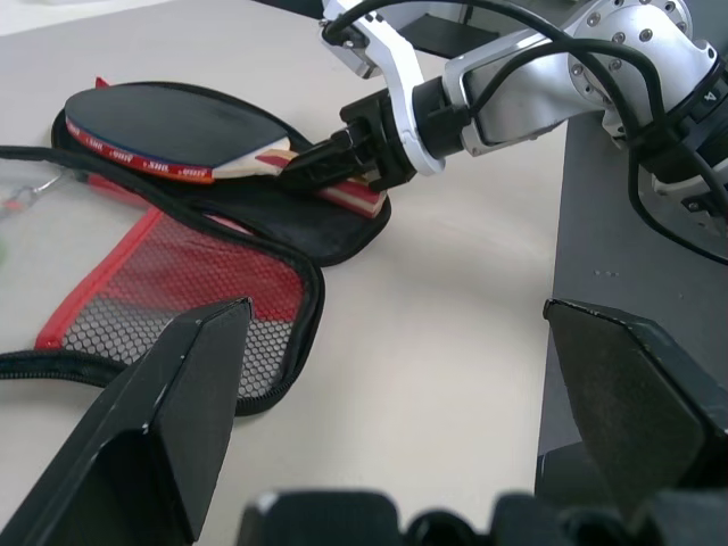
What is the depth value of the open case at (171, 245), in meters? 0.264 meters.
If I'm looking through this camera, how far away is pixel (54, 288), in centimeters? 23.6 centimeters.
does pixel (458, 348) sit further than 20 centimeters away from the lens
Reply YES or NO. YES.
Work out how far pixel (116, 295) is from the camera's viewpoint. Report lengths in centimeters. 23.3 centimeters.
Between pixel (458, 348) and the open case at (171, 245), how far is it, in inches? 7.0 inches.
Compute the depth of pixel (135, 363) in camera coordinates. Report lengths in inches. 2.7 inches.
